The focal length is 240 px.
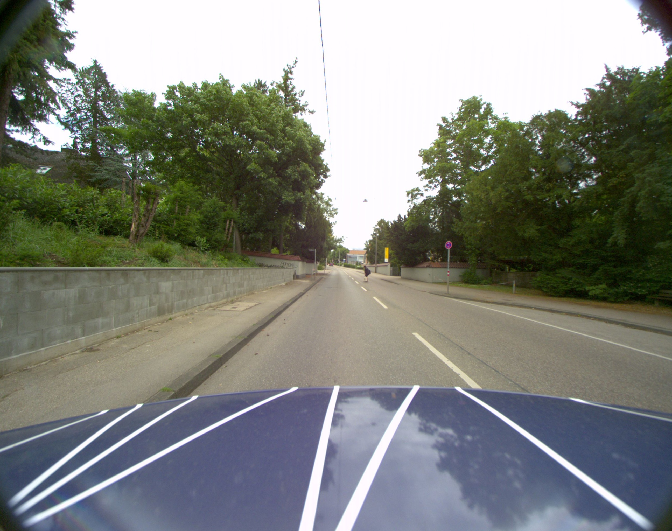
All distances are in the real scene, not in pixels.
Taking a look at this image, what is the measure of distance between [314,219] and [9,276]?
77.7 feet

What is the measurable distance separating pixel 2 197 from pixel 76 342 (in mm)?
4796

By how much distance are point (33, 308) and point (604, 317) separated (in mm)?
14062

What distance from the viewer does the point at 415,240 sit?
25729mm

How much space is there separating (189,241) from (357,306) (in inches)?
305

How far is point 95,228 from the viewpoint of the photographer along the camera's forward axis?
7212 mm

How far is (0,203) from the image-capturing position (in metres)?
5.15

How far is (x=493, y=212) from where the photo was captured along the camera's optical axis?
13282 millimetres

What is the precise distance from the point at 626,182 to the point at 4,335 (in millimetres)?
16623

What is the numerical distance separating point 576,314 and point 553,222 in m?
6.75

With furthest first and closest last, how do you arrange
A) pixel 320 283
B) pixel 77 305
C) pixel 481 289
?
pixel 320 283, pixel 481 289, pixel 77 305

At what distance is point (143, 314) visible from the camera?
4.76 m

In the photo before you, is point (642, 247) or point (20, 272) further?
point (642, 247)

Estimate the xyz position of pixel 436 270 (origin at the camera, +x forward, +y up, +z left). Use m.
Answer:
(22.18, -0.25, -9.28)

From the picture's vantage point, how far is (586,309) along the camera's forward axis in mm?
9444

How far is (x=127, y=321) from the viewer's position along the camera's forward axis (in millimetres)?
4385

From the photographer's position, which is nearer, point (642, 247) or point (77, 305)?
point (77, 305)

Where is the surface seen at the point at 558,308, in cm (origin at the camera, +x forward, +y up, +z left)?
(961, -166, -901)

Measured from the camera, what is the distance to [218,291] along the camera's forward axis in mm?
7779

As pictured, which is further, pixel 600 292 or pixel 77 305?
pixel 600 292

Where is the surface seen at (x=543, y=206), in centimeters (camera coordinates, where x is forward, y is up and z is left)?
(1298, 340, -1131)

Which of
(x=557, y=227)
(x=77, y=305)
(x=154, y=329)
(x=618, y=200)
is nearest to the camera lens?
(x=77, y=305)

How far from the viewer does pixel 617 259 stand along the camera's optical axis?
1055 centimetres
